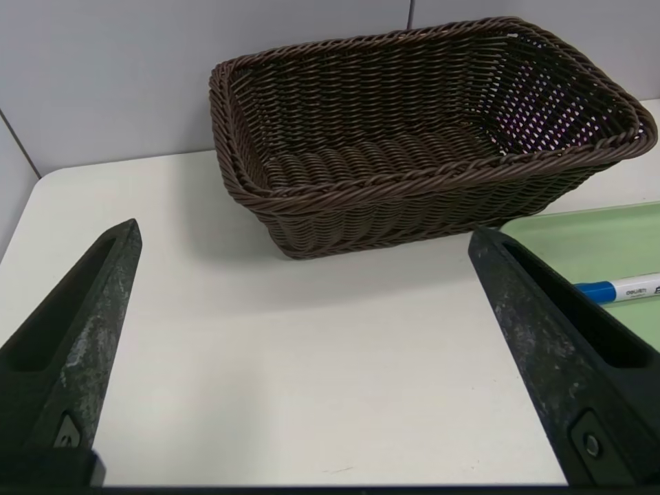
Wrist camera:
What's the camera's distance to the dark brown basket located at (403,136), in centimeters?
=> 45.0cm.
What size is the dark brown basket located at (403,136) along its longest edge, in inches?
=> 11.6in.
